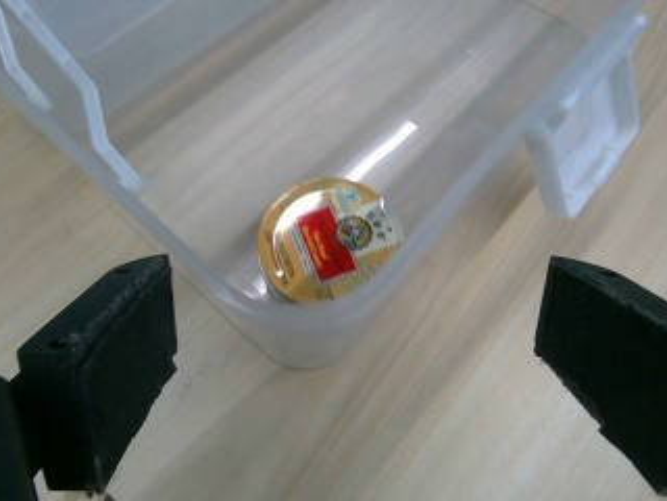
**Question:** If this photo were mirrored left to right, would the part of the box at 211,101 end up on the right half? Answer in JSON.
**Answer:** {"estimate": "yes"}

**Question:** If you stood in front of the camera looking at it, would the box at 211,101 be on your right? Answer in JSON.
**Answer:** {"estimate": "yes"}

